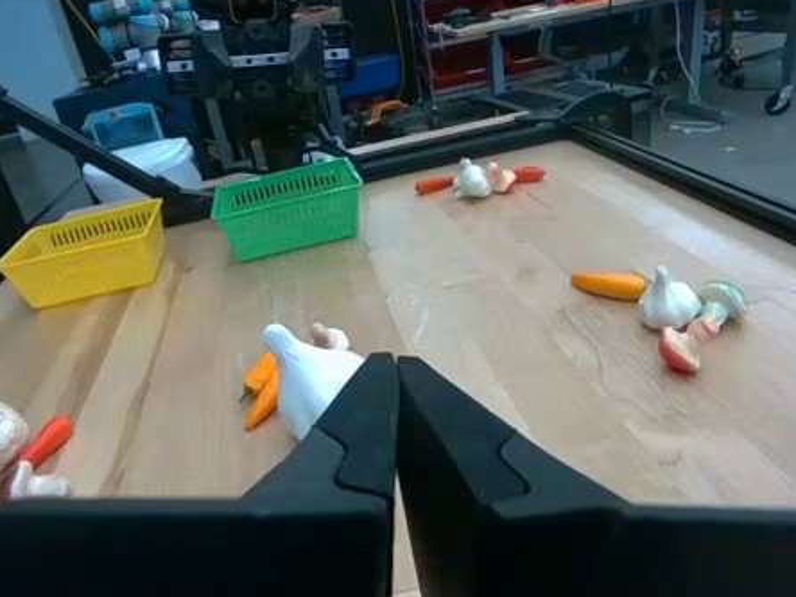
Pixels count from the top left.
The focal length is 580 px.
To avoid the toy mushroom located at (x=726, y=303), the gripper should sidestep left.
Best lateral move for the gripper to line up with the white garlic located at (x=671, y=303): right.
